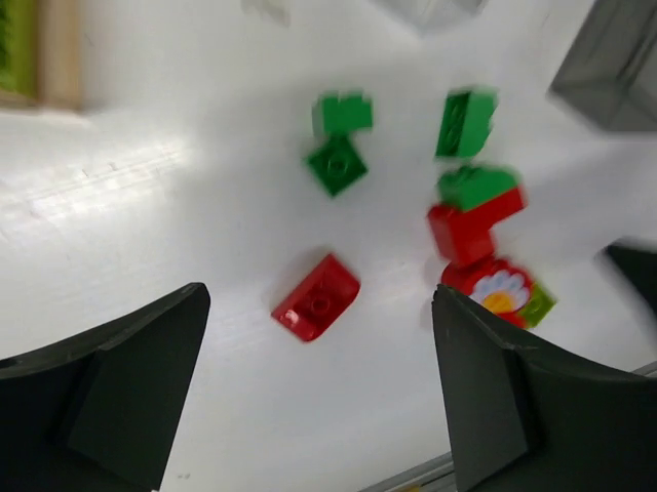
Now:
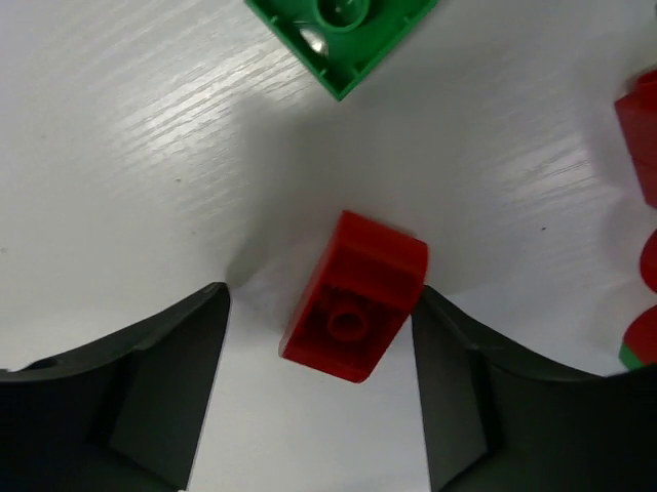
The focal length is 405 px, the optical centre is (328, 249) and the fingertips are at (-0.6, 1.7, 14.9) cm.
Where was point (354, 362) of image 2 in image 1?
[316, 325]
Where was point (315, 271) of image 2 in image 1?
[307, 279]
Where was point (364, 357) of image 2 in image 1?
[322, 324]
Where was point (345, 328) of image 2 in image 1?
[318, 308]
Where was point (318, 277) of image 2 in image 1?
[312, 283]
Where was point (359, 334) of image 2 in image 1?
[324, 311]
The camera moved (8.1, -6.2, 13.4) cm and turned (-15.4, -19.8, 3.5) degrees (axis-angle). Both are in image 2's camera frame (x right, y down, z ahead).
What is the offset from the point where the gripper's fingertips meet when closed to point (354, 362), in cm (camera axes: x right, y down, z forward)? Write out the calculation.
Same point in image 1: (316, 325)
Lens distortion: small
Corrected for the turn = (316, 325) rotated by (15.4, 19.8, -3.5) degrees = (462, 211)
Shift in y = 211 - 362 = -151 px
Pixels from centre = 211 - 249 = -38 px
Depth = (focal length * move down - pixels from centre * move ahead) / shift = (405 * (-6.2) - (-38) * 13.4) / (-151) = (-2511 - (-509.2)) / (-151) = -2001.8 / (-151) = 13.3 cm
Right of the camera = (x - centre x) * depth / focal length = (354 - 328) * 13.3 / 405 = 0.9 cm
Down from the camera = (y - centre y) * depth / focal length = (362 - 249) * 13.3 / 405 = 3.7 cm
Offset = (right, down, depth) - fingertips = (0.9, 3.7, 13.3) - (-0.6, 1.7, 14.9) = (1.5, 2.0, -1.6) cm
Between the fingers? maybe
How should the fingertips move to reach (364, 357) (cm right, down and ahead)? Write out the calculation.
Same point in image 1: (322, 324)
Lens distortion: small
Corrected for the turn = (322, 324) rotated by (15.4, 19.8, -3.5) degrees = (468, 210)
Shift in y = 210 - 357 = -147 px
Pixels from centre = 210 - 249 = -39 px
Depth = (focal length * move down - pixels from centre * move ahead) / shift = (405 * (-6.2) - (-39) * 13.4) / (-147) = (-2511 - (-522.6)) / (-147) = -1988.4 / (-147) = 13.5 cm
Right of the camera = (x - centre x) * depth / focal length = (364 - 328) * 13.5 / 405 = 1.2 cm
Down from the camera = (y - centre y) * depth / focal length = (357 - 249) * 13.5 / 405 = 3.6 cm
Offset = (right, down, depth) - fingertips = (1.2, 3.6, 13.5) - (-0.6, 1.7, 14.9) = (1.8, 1.9, -1.4) cm
Between the fingers? yes
